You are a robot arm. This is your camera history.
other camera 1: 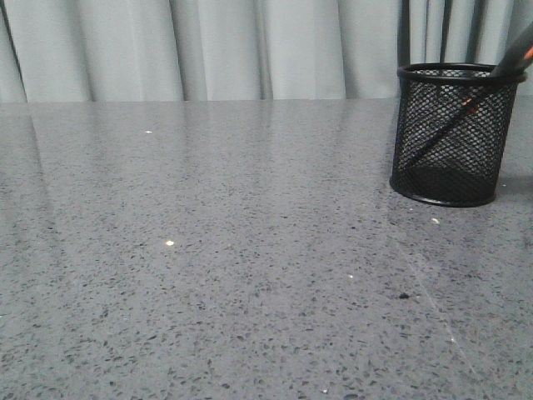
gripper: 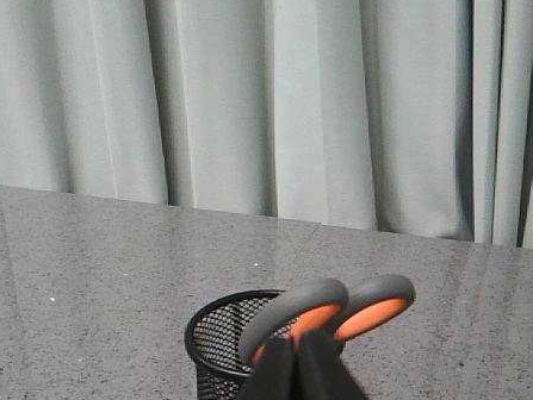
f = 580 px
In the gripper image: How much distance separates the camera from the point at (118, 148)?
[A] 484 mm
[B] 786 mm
B
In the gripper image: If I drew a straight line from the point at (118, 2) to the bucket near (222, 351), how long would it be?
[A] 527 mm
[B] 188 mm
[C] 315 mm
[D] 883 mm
A
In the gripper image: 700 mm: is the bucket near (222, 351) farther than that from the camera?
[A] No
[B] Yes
A
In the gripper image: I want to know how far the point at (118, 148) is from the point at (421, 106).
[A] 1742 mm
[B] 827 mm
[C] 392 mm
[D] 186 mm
C
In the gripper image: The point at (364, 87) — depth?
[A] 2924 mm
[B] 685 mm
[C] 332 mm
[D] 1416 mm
B
